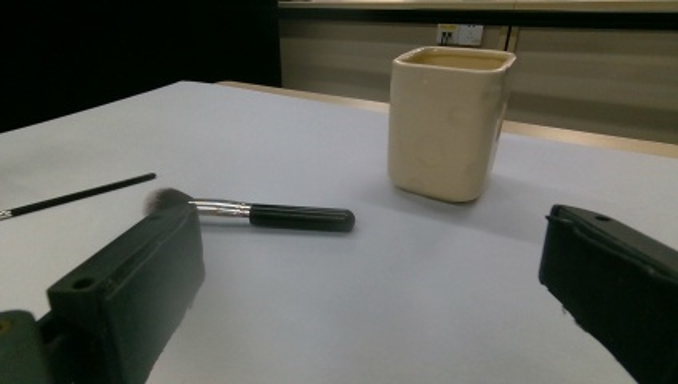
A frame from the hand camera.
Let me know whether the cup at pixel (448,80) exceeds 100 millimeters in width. no
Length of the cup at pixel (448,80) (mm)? 131 millimeters or so.
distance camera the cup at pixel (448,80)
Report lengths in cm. Close to 23.7 centimeters.
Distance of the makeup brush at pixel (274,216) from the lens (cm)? Estimated at 26.3 centimeters.
